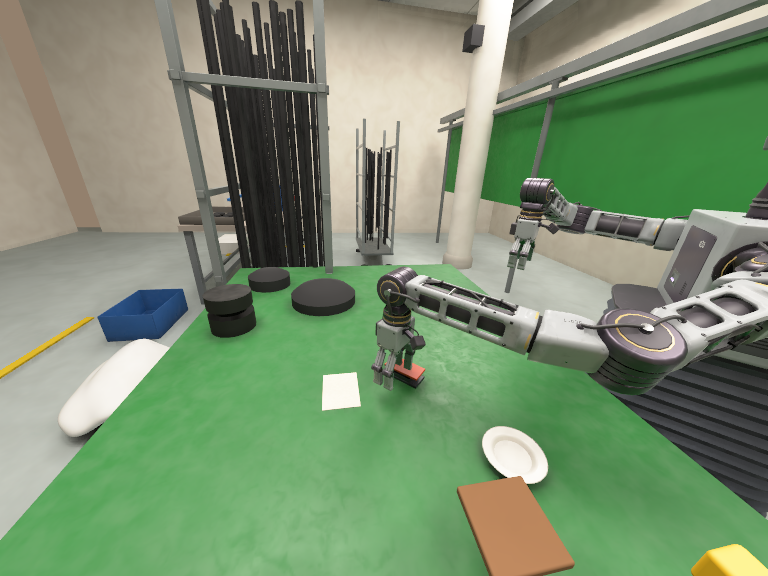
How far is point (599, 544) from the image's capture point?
1.403 ft

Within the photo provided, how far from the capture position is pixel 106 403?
1.380m

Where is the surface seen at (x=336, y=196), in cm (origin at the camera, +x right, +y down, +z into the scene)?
(-97.4, -187.6, 568.7)

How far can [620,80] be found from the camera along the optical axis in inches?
82.14

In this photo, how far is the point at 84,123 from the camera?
455.6 cm

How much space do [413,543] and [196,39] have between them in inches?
260.00

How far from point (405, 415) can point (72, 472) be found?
62.3 cm

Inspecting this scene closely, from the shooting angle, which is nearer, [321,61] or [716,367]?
[716,367]

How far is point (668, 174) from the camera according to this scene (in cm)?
182.3

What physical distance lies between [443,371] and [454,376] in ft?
0.108

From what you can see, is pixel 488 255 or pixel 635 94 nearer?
pixel 635 94

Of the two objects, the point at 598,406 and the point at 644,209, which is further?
the point at 644,209

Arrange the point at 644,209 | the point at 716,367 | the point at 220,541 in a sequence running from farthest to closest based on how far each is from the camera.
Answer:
the point at 644,209 > the point at 716,367 > the point at 220,541

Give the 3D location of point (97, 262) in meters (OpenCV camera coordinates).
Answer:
(-3.835, -0.341, 3.712)

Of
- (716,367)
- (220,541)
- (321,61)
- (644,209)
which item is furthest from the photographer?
(644,209)

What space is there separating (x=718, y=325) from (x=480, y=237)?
6.030 metres

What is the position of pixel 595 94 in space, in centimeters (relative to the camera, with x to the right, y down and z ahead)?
(175.5, -160.5, 230.1)

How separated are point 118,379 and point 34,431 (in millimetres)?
435

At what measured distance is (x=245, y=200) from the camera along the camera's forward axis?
155.7cm

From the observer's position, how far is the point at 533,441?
1.872 feet

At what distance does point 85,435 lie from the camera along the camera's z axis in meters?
1.405

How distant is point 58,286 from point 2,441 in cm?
243.3

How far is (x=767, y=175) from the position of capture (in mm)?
1411
